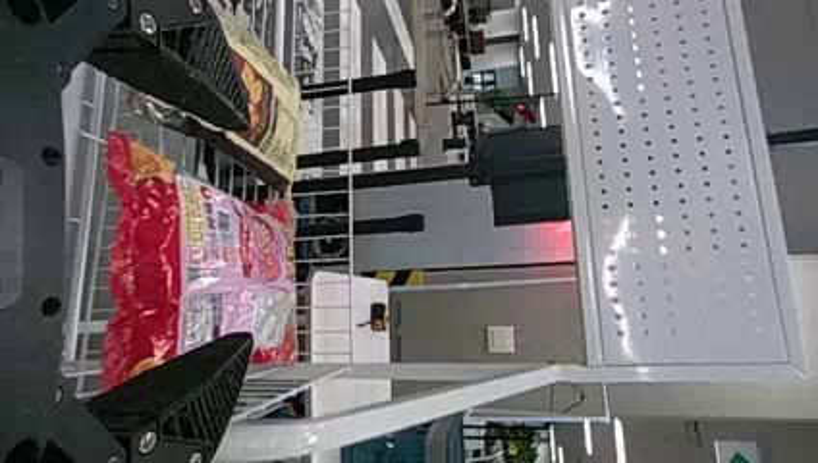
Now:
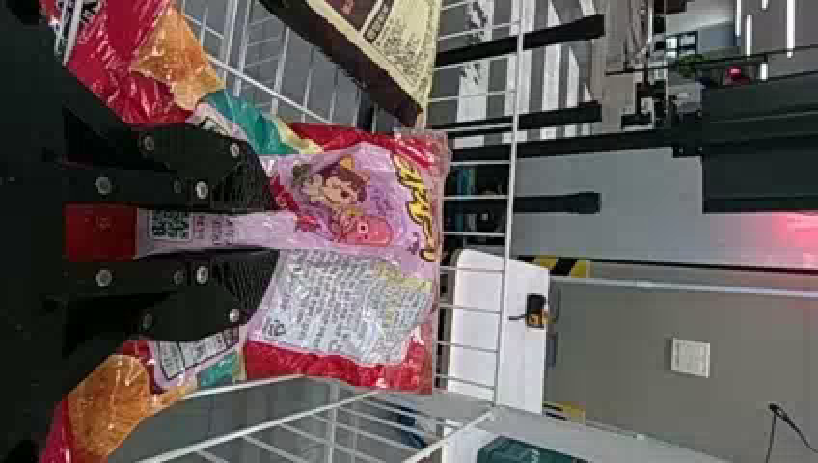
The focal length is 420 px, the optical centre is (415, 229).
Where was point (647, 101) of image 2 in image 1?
[461, 128]
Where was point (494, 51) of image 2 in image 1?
[327, 93]
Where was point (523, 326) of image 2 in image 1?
[370, 331]
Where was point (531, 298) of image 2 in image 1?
[374, 306]
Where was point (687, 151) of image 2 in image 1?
[479, 181]
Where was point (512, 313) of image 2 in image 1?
[359, 320]
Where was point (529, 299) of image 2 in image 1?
[372, 308]
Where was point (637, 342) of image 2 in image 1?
[462, 333]
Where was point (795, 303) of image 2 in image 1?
[561, 287]
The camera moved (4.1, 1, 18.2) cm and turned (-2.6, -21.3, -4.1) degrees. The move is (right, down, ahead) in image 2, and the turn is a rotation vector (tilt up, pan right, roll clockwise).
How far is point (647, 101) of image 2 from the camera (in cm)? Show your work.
Match in image 1: (461, 128)
Lens distortion: small
Without the rotation = (461, 128) rotated by (2.6, 21.3, 4.1) degrees = (645, 103)
Shift in x = 645 - 647 = -2 px, too small to triangulate
Estimated depth: about 856.7 cm
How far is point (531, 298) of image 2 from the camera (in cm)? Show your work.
Match in image 1: (374, 306)
Lens distortion: small
Without the rotation = (374, 306) rotated by (2.6, 21.3, 4.1) degrees = (528, 291)
Shift in y = 291 - 298 = -7 px, too small to triangulate
Estimated depth: about 103.5 cm
